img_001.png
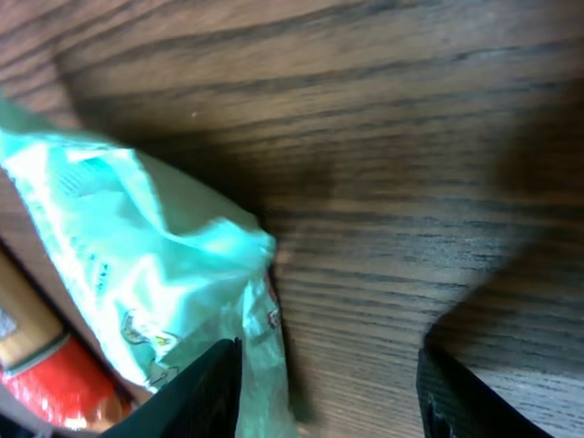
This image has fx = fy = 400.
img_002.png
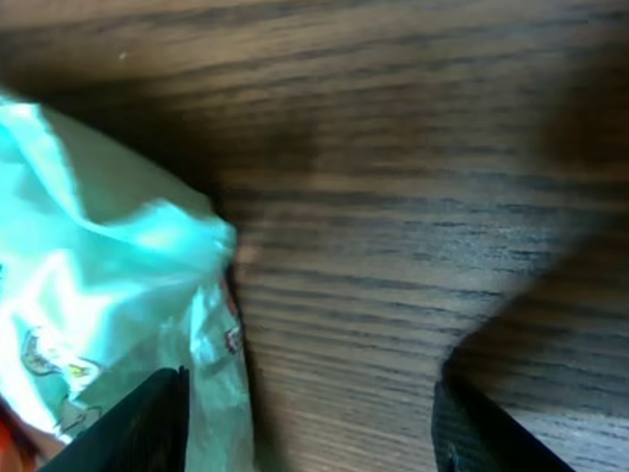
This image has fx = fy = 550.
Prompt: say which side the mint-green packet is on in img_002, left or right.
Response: left

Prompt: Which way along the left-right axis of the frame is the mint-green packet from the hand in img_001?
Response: left

